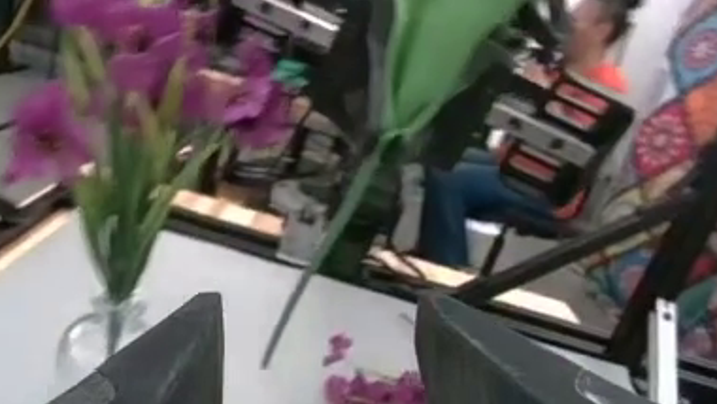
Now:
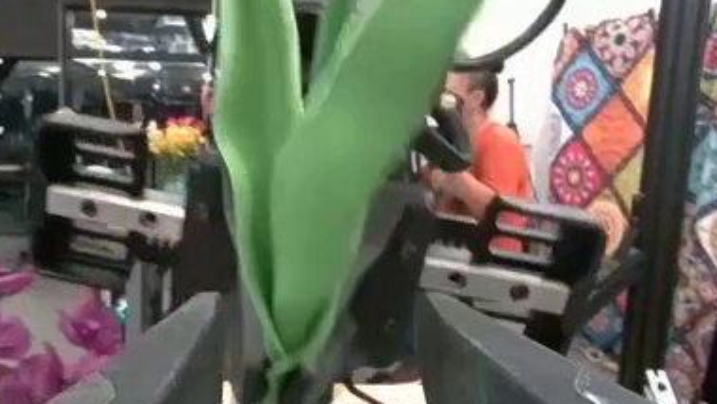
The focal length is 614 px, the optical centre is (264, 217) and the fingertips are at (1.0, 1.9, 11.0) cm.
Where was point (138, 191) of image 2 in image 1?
[299, 3]
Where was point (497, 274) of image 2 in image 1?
[545, 128]
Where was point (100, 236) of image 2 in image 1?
[263, 31]
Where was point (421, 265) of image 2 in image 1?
[491, 106]
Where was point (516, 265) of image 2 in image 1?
[562, 125]
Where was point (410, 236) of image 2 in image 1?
[491, 83]
